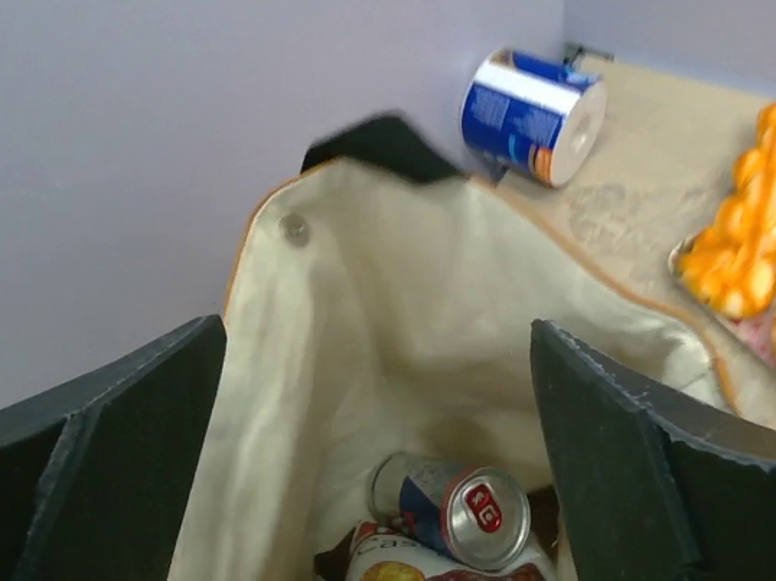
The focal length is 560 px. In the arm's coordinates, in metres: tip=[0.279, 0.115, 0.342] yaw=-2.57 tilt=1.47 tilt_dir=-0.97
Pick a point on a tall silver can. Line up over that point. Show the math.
Tall silver can: pixel (460, 508)
Spot straight below the gripper: (467, 491)
Offset right in the picture: about -0.005 m
Offset up in the picture: about -0.009 m
Picture right, in the arm's axes = (cos(yaw), sin(yaw)) = (cos(-2.57), sin(-2.57)) = (-0.841, -0.541)
Picture up, in the arm's axes = (-sin(yaw), cos(yaw)) = (0.541, -0.841)
Move = offset right * picture right + offset up * picture up = -0.005 * (-0.841, -0.541) + (-0.009) * (0.541, -0.841) = (-0.001, 0.010) m
Target = tip + move = (0.279, 0.115) + (-0.001, 0.010) = (0.278, 0.125) m
Length of the move = sqrt((-0.001)^2 + 0.010^2) = 0.010 m
Lined up to begin with (within 0.02 m)? 0.010 < 0.02, so yes
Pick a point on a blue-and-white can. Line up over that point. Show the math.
Blue-and-white can: pixel (535, 117)
Spot straight below the gripper: (467, 491)
Offset right in the picture: about 0.077 m
Offset up in the picture: about 0.305 m
Picture right, in the arm's axes = (cos(yaw), sin(yaw)) = (cos(-2.57), sin(-2.57)) = (-0.841, -0.541)
Picture up, in the arm's axes = (-sin(yaw), cos(yaw)) = (0.541, -0.841)
Move = offset right * picture right + offset up * picture up = 0.077 * (-0.841, -0.541) + 0.305 * (0.541, -0.841) = (0.100, -0.298) m
Target = tip + move = (0.279, 0.115) + (0.100, -0.298) = (0.379, -0.183) m
Length of the move = sqrt(0.100^2 + (-0.298)^2) = 0.314 m
Lined up to begin with (within 0.02 m)? 0.314 >= 0.02, so no
